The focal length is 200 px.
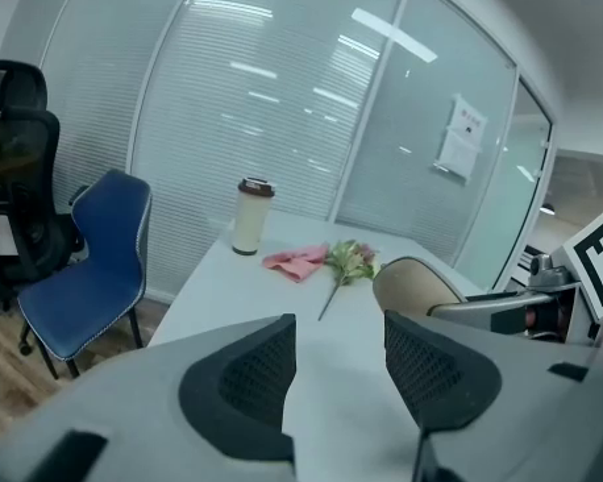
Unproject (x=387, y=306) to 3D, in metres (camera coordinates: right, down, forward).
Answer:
(0.091, 0.072, 0.199)

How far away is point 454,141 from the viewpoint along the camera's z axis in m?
0.883

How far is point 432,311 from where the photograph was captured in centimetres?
15.0

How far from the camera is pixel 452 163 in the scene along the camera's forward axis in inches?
37.11

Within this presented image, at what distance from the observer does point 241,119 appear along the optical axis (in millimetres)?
785

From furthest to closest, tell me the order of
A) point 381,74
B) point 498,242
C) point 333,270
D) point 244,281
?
1. point 498,242
2. point 381,74
3. point 333,270
4. point 244,281

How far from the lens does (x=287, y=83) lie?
0.733 meters

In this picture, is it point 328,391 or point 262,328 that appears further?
point 328,391

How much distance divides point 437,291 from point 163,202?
1.121 meters

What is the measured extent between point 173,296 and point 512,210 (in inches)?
104.22

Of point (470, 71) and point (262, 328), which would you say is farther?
point (470, 71)

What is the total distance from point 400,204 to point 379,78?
2.283 feet

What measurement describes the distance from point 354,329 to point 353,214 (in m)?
0.760

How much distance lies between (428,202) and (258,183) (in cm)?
105.9

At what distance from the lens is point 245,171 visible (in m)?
0.883

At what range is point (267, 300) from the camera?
0.381 meters

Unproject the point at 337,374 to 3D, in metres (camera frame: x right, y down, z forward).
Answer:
(0.047, 0.197, 0.264)

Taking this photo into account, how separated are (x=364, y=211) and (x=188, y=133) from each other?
3.120ft

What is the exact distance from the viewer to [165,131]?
0.769 metres

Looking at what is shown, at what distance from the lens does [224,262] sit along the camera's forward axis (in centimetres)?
45.4

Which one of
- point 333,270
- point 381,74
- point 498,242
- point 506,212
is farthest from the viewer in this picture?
point 498,242

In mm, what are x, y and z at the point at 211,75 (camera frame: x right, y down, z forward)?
(-432, -714, 689)

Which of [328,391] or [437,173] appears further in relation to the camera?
[437,173]
